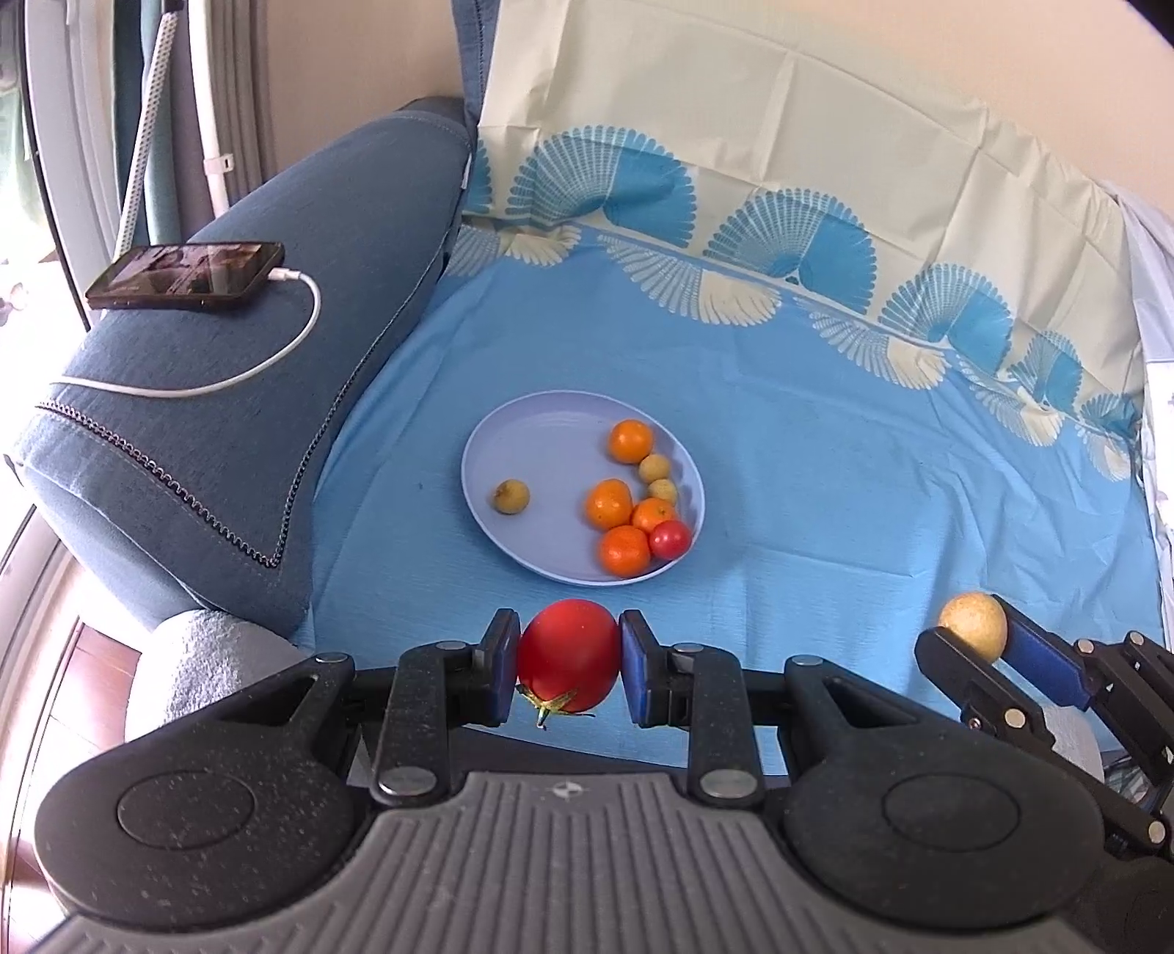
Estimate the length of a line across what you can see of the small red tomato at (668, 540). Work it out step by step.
Physical size: about 3.3 cm
Endpoints: (649, 547), (691, 533)
Size in pixels = sqrt((691 - 649)^2 + (547 - 533)^2) = 44 px
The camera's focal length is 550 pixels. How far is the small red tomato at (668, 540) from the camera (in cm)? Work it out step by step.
Distance = focal length * physical size / size in pixels = 550 * 3.3 / 44 = 41.2 cm
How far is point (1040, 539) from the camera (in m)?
0.509
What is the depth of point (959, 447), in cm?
58.3
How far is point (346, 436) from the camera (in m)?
0.428
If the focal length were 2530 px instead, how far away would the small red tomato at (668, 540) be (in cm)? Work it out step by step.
Distance = focal length * physical size / size in pixels = 2530 * 3.3 / 44 = 189.8 cm
